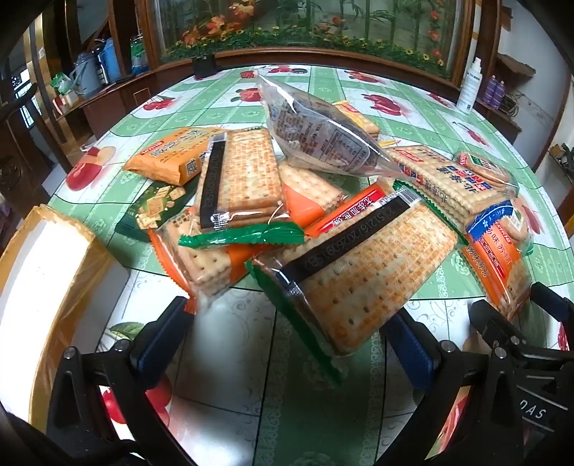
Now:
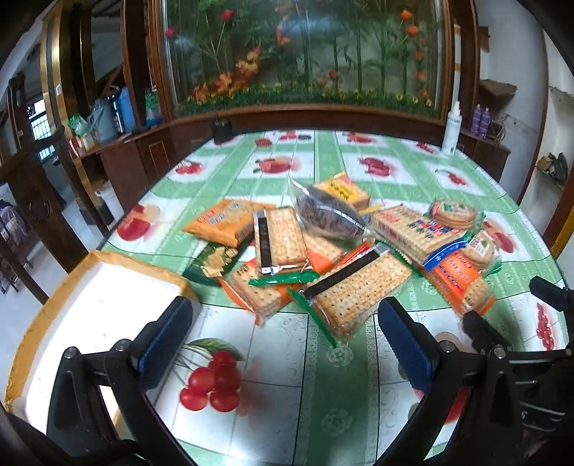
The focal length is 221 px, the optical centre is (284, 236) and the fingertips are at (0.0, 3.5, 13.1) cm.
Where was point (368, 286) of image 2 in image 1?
[399, 262]
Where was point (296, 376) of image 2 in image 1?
[252, 399]
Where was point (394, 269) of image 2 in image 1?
[435, 232]
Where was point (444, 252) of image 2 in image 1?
[491, 216]
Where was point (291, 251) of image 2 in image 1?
[255, 187]
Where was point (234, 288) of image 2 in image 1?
[168, 247]
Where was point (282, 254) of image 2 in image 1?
[238, 192]
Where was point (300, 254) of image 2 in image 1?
[269, 192]
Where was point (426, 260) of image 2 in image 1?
[471, 224]
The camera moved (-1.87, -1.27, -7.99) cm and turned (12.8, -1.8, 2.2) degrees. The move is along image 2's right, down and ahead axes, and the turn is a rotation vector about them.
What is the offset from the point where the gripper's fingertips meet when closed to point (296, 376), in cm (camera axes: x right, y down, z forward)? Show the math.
In image 1: (252, 399)
Lens distortion: noticeable, but triangulation still works here
With the camera's turn undone = (252, 399) rotated by (-12.8, 1.8, -2.2) degrees = (261, 492)
Parallax in y = 492 - 376 = 116 px
Pixels from centre = 492 - 236 = 256 px
Depth = (focal length × move down - pixels from centre × move ahead) / parallax = (221 × (-1.27) - 256 × (-7.99)) / 116 = (-280.67 - (-2045.44)) / 116 = 1764.77 / 116 = 15.2 cm
Right of the camera ≈ 1.0 cm
Down from the camera ≈ 11.2 cm
Offset = (right, down, depth) - fingertips = (1.0, 11.2, 15.2) - (0.0, 3.5, 13.1) = (1.0, 7.7, 2.1) cm
Between the fingers? no
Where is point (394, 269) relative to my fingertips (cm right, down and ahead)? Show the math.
In image 1: (435, 232)
Lens distortion: noticeable, but triangulation still works here
With the camera's turn undone = (435, 232) rotated by (-12.8, 1.8, -2.2) degrees = (449, 276)
Parallax in x = 449 - 394 = 55 px
Pixels from centre = 449 - 284 = 165 px
Depth = (focal length × move right - pixels from centre × move ahead) / parallax = (221 × (-1.87) - 165 × (-7.99)) / 55 = (-413.27 - (-1318.35)) / 55 = 905.08 / 55 = 16.5 cm
Right of the camera ≈ 9.1 cm
Down from the camera ≈ 2.7 cm
Offset = (right, down, depth) - fingertips = (9.1, 2.7, 16.5) - (0.0, 3.5, 13.1) = (9.1, -0.8, 3.4) cm
Between the fingers? no
